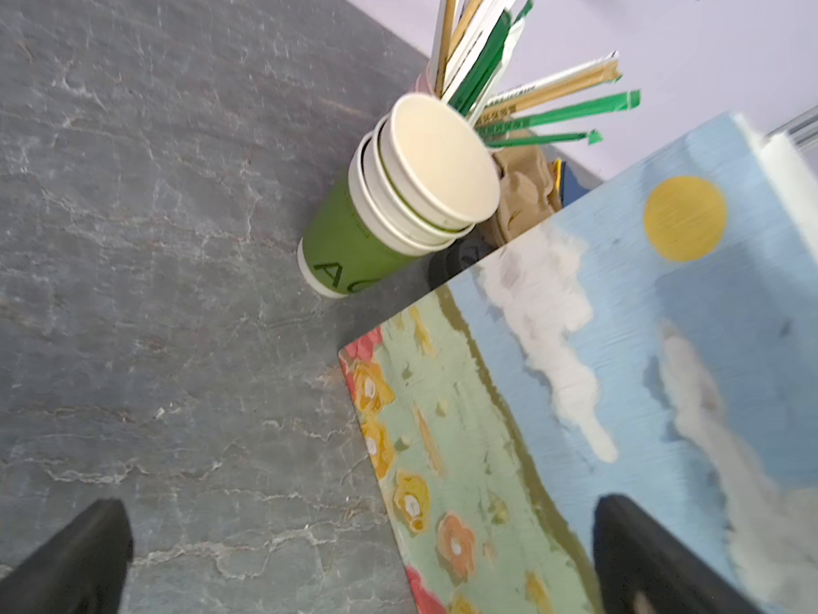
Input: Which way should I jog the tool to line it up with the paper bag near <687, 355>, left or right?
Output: right
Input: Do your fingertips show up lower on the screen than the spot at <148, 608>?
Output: no
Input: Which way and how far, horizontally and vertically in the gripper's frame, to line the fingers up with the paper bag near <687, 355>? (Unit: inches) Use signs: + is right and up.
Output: 5.2, -1.0
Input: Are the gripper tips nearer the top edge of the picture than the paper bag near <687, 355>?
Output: no
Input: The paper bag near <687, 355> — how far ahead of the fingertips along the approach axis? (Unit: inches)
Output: 3.3
